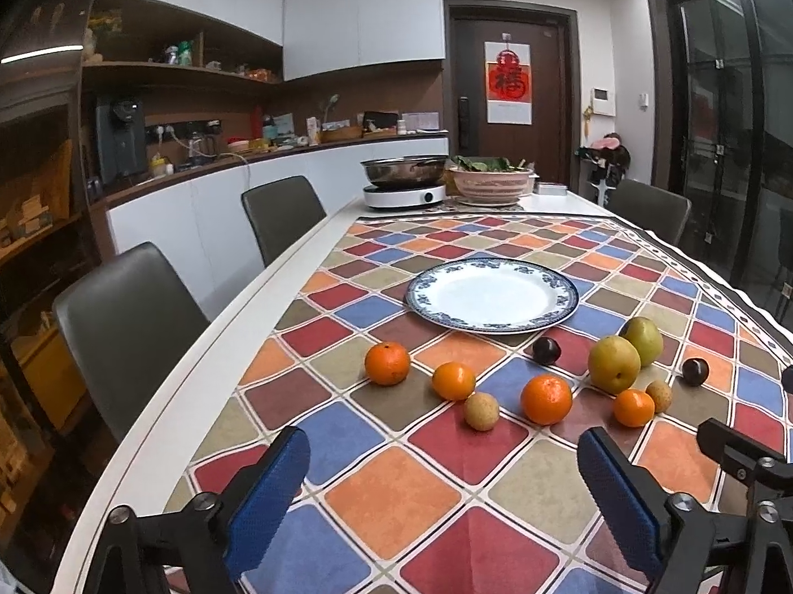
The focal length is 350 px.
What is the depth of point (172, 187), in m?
0.768
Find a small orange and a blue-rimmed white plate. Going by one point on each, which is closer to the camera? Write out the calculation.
Small orange: pixel (546, 399), depth ~ 24.0 cm
Blue-rimmed white plate: pixel (495, 295), depth ~ 44.2 cm
Compare the depths: 24.0 < 44.2
Closer to the camera: small orange
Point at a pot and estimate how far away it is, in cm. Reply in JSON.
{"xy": [401, 172], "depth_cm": 88.4}
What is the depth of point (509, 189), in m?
0.895
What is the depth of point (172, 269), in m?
0.669
